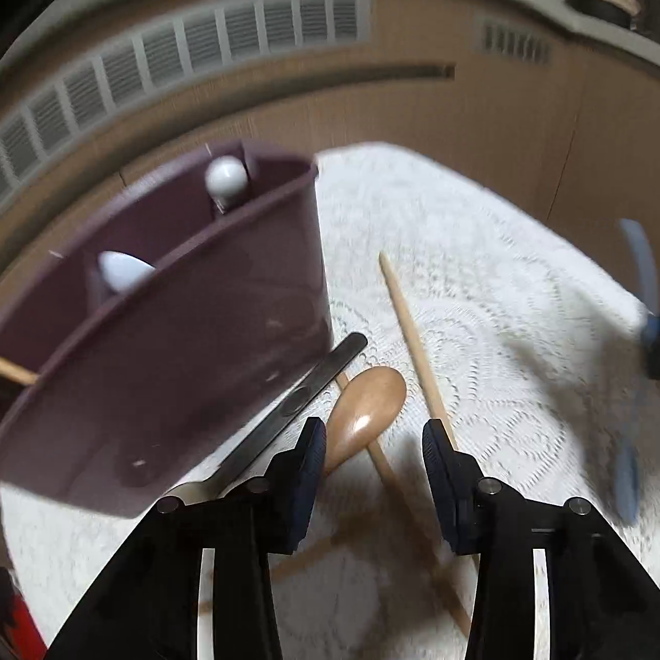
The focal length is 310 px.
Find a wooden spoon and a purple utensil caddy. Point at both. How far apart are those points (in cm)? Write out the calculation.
Wooden spoon: at (366, 411), depth: about 13.9 cm
Purple utensil caddy: at (168, 366), depth: about 9.7 cm
Difference in the image plane: about 7.6 cm
Depth difference = 13.9 - 9.7 = 4.2 cm
Straight-line distance = sqrt(difference in the image plane^2 + depth difference^2) = sqrt(7.6^2 + 4.2^2) = 8.7 cm
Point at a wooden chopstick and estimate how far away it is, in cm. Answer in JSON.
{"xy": [412, 340], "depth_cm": 17.7}
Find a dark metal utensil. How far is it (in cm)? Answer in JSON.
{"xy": [300, 396], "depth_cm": 15.3}
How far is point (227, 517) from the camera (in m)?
0.066
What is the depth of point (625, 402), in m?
0.146
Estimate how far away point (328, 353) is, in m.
0.169
